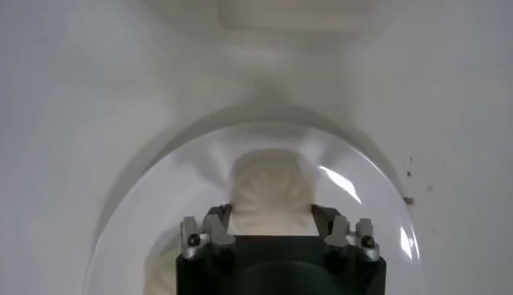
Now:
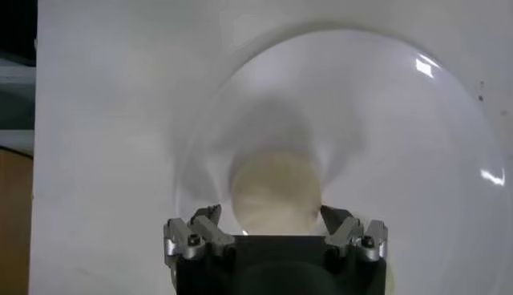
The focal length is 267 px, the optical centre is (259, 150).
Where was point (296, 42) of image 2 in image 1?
[210, 136]
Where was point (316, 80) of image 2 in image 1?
[233, 169]
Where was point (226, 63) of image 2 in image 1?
[143, 150]
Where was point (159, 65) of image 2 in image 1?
[70, 153]
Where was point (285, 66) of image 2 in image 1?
[200, 158]
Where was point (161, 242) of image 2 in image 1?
out of view
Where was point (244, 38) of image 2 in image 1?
[162, 122]
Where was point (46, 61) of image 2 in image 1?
out of view
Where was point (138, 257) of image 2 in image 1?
out of view
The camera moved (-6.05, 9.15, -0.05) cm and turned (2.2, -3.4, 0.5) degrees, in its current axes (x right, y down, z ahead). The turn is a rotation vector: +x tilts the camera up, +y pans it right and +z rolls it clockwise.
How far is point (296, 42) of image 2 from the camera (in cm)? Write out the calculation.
In image 1: (210, 136)
Lens distortion: small
Corrected for the turn = (210, 136) rotated by (-2.2, 3.4, -0.5) degrees = (226, 147)
Disparity in y = 147 - 42 = 105 px
Pixels from centre = 147 - 150 = -3 px
Depth = (focal length · move down - pixels from centre · move ahead) / disparity = (267 · 9.15 - (-3) · (-0.05)) / 105 = (2443.05 - 0.15) / 105 = 2442.9 / 105 = 23.3 cm
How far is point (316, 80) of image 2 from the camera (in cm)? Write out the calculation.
In image 1: (233, 169)
Lens distortion: small
Corrected for the turn = (233, 169) rotated by (-2.2, 3.4, -0.5) degrees = (249, 179)
Disparity in y = 179 - 80 = 99 px
Pixels from centre = 179 - 150 = 29 px
Depth = (focal length · move down - pixels from centre · move ahead) / disparity = (267 · 9.15 - 29 · (-0.05)) / 99 = (2443.05 - (-1.45)) / 99 = 2444.5 / 99 = 24.7 cm
